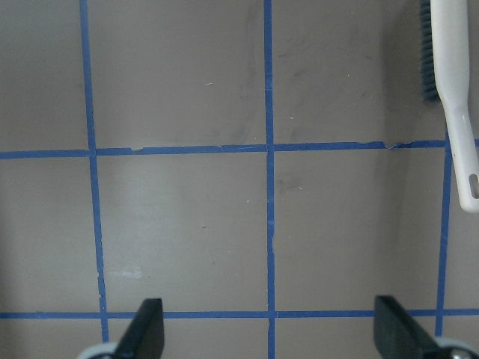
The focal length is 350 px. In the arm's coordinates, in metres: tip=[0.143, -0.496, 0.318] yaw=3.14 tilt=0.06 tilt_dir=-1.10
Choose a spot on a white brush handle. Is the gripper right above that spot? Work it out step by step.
White brush handle: pixel (447, 13)
Spot straight below the gripper: (258, 210)
Offset right in the image ≈ 0.217 m
Offset up in the image ≈ 0.228 m
Image right, in the arm's axes = (cos(yaw), sin(yaw)) = (cos(3.14), sin(3.14)) = (-1.000, 0.002)
Image up, in the arm's axes = (-sin(yaw), cos(yaw)) = (-0.002, -1.000)
Move = offset right · image right + offset up · image up = 0.217 · (-1.000, 0.002) + 0.228 · (-0.002, -1.000) = (-0.217, -0.228) m
New position = tip + move = (0.143, -0.496) + (-0.217, -0.228) = (-0.074, -0.724) m
Length of the move = √((-0.217)² + (-0.228)²) = 0.315 m
Lined up (within 0.02 m)? 0.315 ≥ 0.02, so no
